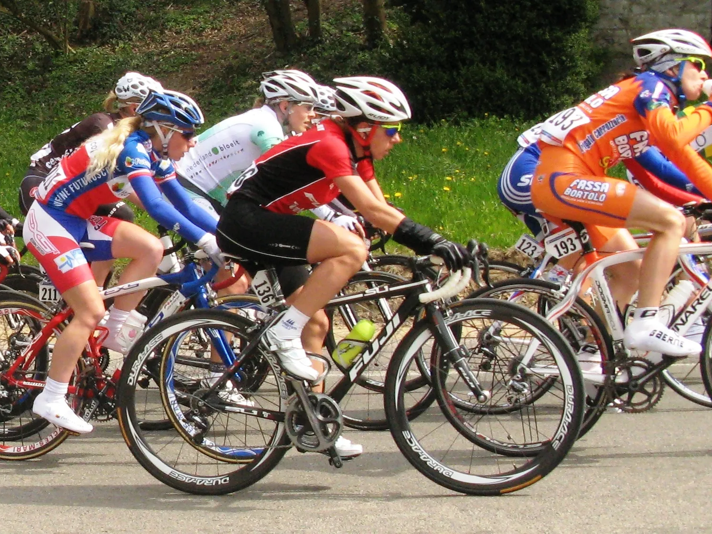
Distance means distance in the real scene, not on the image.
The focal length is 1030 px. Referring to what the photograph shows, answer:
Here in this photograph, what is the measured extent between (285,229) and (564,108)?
36.7ft

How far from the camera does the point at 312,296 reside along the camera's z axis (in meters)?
4.52

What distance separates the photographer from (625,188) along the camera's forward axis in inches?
201

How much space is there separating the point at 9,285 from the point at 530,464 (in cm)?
377

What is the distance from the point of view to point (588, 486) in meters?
4.68

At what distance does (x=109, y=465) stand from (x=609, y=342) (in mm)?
2577

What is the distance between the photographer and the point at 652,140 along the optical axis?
5.36m

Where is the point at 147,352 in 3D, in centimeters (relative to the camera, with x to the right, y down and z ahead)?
(-95, 39, 470)

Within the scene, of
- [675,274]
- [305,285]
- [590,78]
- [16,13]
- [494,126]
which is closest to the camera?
[305,285]

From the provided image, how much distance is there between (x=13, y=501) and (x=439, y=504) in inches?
76.2

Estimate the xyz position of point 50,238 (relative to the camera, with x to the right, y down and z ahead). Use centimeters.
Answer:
(-155, -14, 520)

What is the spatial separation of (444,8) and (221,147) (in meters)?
9.32

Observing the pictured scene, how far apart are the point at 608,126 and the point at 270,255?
195 centimetres

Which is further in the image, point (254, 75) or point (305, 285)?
point (254, 75)

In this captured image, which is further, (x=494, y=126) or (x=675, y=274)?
(x=494, y=126)

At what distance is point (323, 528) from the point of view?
427cm

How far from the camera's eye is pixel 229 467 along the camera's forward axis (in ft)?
15.9

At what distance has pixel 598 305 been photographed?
527cm

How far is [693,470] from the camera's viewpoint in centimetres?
486

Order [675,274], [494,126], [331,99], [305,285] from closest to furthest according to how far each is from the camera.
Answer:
[305,285]
[675,274]
[331,99]
[494,126]

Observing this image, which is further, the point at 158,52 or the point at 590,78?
the point at 158,52

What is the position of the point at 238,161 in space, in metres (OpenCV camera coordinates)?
(-0.74, -0.66, 6.46)

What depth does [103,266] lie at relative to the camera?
5.94 metres
